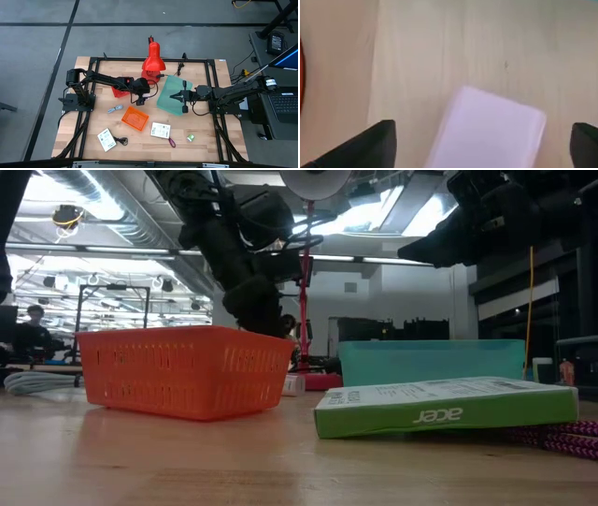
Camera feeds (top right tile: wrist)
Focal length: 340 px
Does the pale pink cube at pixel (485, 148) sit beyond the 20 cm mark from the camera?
No
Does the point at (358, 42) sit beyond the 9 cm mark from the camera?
Yes
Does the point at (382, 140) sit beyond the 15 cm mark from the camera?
No
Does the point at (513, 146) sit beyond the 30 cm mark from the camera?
No
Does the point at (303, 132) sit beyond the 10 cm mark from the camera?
Yes
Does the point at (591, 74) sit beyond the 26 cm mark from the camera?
No
